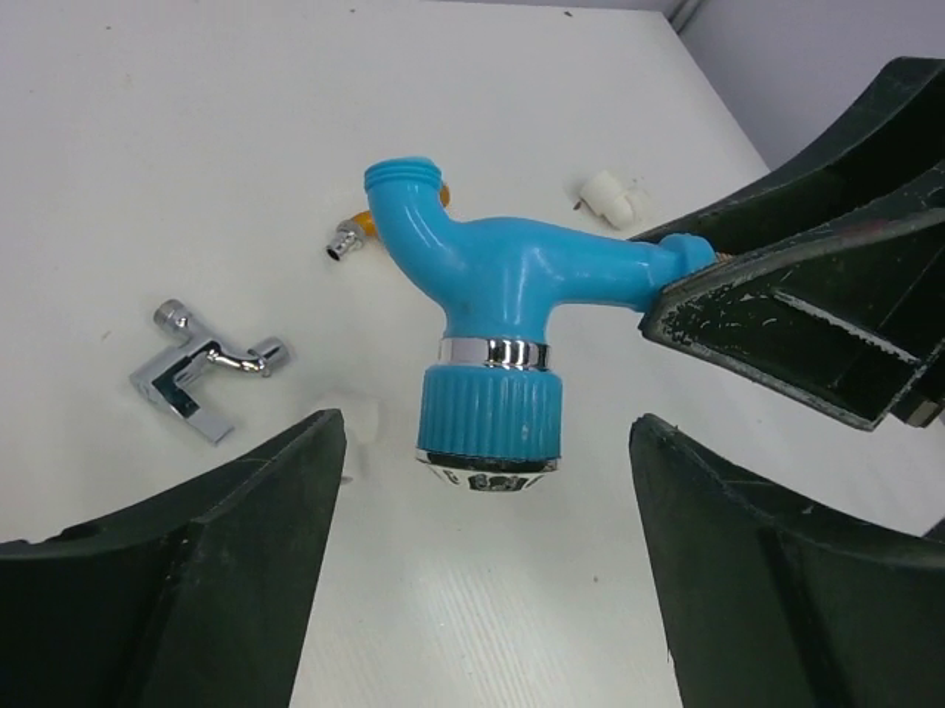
Q1. Left or right: which direction should I push the silver faucet at (163, 379) to widen its gap from the photo's centre line?
[A] right [B] left
A1. [B]

Q2. If the bright blue faucet at (496, 273) were picked up and set down right beside the silver faucet at (163, 379), would it have moved mostly away from the camera or toward the camera?
[A] away from the camera [B] toward the camera
A2. [A]

Q3. From the camera's view, a person staring at the silver faucet at (163, 379) hears 'look at the bright blue faucet at (496, 273)'. Which way do they turn, right or left?
[A] left [B] right
A3. [B]

Q4. Adding atmospheric haze in post, where far objects fade toward gray, which of the silver faucet at (163, 379) or the bright blue faucet at (496, 273) would fade more toward gray?
[A] the bright blue faucet [B] the silver faucet
A4. [B]

